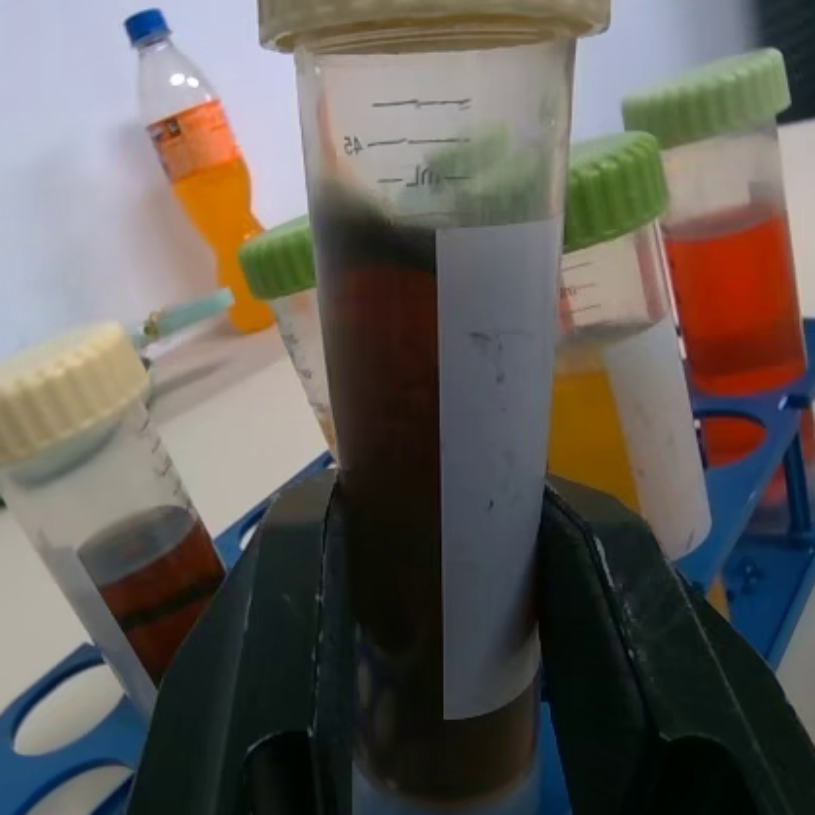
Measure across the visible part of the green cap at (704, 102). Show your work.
Physical span ≈ 3.6 cm
Edge pixels: (625, 124), (786, 80)
Apparent span = sqrt((786 - 625)^2 + (124 - 80)^2) = 167 px
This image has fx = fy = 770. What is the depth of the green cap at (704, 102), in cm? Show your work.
Distance from the camera = focal length * physical span / apparent span = 770 * 3.6 / 167 = 16.6 cm
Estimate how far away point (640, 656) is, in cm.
6.3
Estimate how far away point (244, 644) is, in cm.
6.4
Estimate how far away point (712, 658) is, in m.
0.063
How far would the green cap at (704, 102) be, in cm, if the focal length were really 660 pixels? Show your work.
Distance from the camera = focal length * physical span / apparent span = 660 * 3.6 / 167 = 14.2 cm
